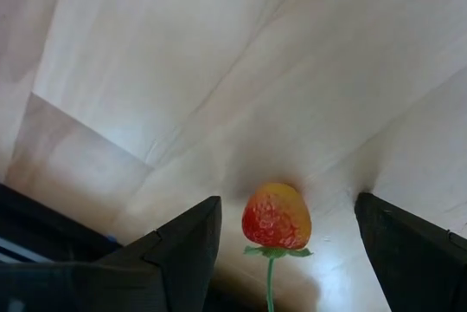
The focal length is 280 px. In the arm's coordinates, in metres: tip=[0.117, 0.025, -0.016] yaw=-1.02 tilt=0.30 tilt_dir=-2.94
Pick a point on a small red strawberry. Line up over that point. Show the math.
Small red strawberry: at (275, 217)
Going straight down, the gripper lands at: (283, 207)
Gap right in the picture ≈ -0.003 m
Gap up in the picture ≈ 0.009 m (as if seen from straight overhead; perspective puts the point's pixel below the landing spot)
Picture right, in the arm's axes = (cos(yaw), sin(yaw)) = (cos(-1.02), sin(-1.02)) = (0.523, -0.852)
Picture up, in the arm's axes = (-sin(yaw), cos(yaw)) = (0.852, 0.523)
Move = gap right × picture right + gap up × picture up = -0.003 × (0.523, -0.852) + 0.009 × (0.852, 0.523) = (0.006, 0.007) m
Target = tip + move = (0.117, 0.025) + (0.006, 0.007) = (0.123, 0.032) m
Distance to move = √(0.006² + 0.007²) = 0.009 m
Lined up already (within 0.02 m)? 0.009 < 0.02, so yes
